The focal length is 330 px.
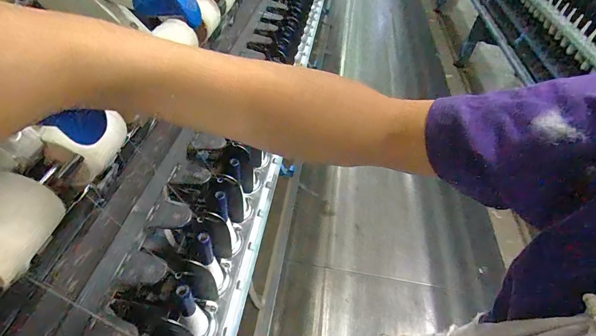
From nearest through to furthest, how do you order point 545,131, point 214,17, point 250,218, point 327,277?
point 545,131, point 214,17, point 250,218, point 327,277

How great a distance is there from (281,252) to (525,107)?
4.117ft

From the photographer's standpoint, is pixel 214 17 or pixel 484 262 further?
pixel 484 262

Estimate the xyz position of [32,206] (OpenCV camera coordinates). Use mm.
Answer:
(-139, 20, 176)

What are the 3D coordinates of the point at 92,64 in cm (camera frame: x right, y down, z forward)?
(-8.4, -4.2, 13.7)

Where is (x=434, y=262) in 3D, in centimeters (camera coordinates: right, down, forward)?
(56.5, 39.0, 136.3)

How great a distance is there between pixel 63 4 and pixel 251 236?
408 millimetres

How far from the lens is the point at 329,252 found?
57.94 inches

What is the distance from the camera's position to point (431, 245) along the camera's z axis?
1349 mm

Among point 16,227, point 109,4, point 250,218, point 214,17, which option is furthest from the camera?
point 250,218

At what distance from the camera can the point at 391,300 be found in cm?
133.6

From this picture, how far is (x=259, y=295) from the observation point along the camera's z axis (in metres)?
1.28

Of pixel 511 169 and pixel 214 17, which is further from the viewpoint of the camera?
pixel 214 17

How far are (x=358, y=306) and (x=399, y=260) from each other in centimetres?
25.1

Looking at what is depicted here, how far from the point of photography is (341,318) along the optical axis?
1.25 m

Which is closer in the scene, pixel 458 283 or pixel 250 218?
pixel 250 218

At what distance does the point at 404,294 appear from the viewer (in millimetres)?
1372

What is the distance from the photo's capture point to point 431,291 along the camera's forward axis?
1367mm

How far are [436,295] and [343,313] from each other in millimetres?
415

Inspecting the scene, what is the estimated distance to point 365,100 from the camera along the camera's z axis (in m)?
0.24

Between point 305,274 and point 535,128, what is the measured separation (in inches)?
50.55

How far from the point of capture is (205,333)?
454mm

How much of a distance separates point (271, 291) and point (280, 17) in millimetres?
976
